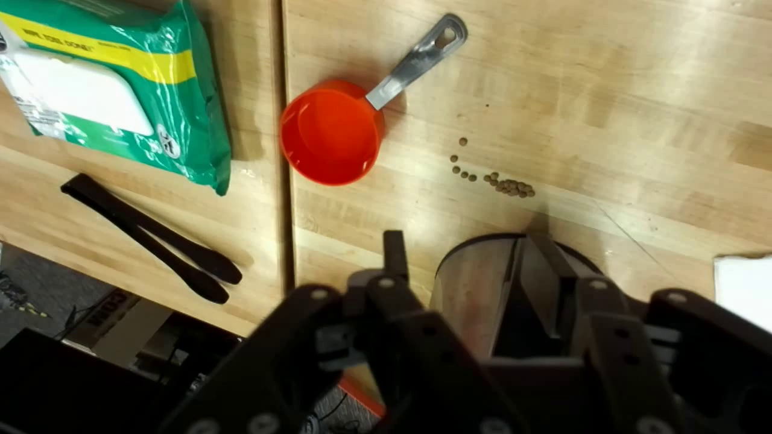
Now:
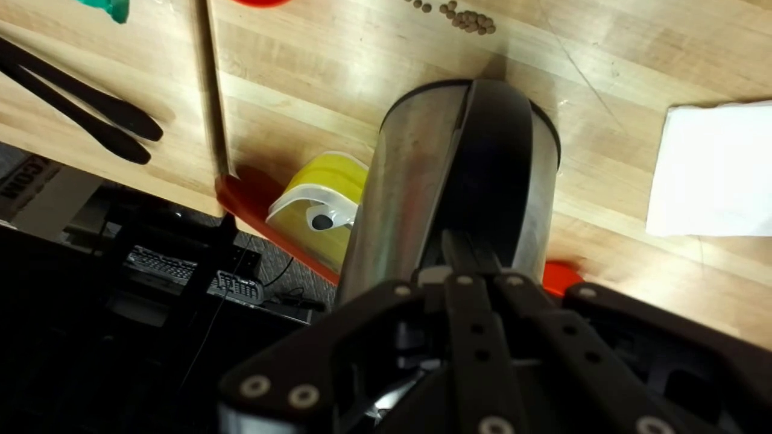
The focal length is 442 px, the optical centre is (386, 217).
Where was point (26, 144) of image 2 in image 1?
[125, 285]
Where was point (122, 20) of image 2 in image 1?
[222, 193]
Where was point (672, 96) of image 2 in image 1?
[715, 247]
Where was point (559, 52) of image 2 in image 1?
[596, 210]
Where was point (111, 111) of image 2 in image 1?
[201, 259]
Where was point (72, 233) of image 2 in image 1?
[141, 358]
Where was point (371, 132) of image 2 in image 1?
[427, 277]
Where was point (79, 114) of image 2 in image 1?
[174, 261]
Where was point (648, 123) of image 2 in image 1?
[697, 272]
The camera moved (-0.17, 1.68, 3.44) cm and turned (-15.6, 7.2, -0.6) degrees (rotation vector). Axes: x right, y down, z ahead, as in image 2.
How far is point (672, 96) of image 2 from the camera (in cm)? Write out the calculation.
Same point in image 1: (715, 247)
Lens distortion: small
With the camera's turn undone = (715, 247) rotated by (15.6, -7.2, 0.6) degrees = (641, 131)
Parallax in y = 131 − 96 = 35 px
Pixels from centre = 131 − 217 = -86 px
Depth = (focal length × move down − pixels from centre × move ahead) / parallax = (442 × 1.68 − (-86) × 3.44) / 35 = (742.56 − (-295.84)) / 35 = 1038.4 / 35 = 29.7 cm
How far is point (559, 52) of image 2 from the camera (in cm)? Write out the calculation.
Same point in image 1: (596, 210)
Lens distortion: small
With the camera's turn undone = (596, 210) rotated by (15.6, -7.2, 0.6) degrees = (539, 91)
Parallax in y = 91 − 52 = 39 px
Pixels from centre = 91 − 217 = -126 px
Depth = (focal length × move down − pixels from centre × move ahead) / parallax = (442 × 1.68 − (-126) × 3.44) / 39 = (742.56 − (-433.44)) / 39 = 1176 / 39 = 30.2 cm
